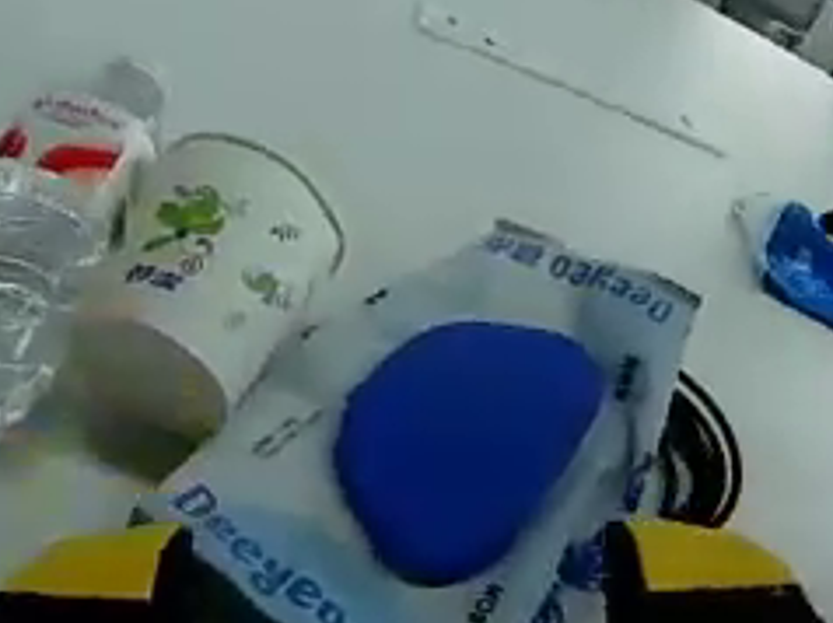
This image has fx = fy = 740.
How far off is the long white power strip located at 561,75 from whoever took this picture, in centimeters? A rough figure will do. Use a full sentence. The long white power strip located at 561,75 sits 59 cm from the camera.
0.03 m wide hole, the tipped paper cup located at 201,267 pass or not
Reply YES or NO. NO
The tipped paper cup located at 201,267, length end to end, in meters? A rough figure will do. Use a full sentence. The actual length of the tipped paper cup located at 201,267 is close to 0.10 m.
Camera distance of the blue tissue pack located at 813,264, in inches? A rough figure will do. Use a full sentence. Measured from the camera, the blue tissue pack located at 813,264 is 19 in away.
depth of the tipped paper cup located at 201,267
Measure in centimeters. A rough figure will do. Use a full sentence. The tipped paper cup located at 201,267 appears at a camera distance of 20 cm.
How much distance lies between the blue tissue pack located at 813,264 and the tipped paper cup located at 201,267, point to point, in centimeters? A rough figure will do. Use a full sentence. A straight line from the blue tissue pack located at 813,264 to the tipped paper cup located at 201,267 would be 45 cm long.
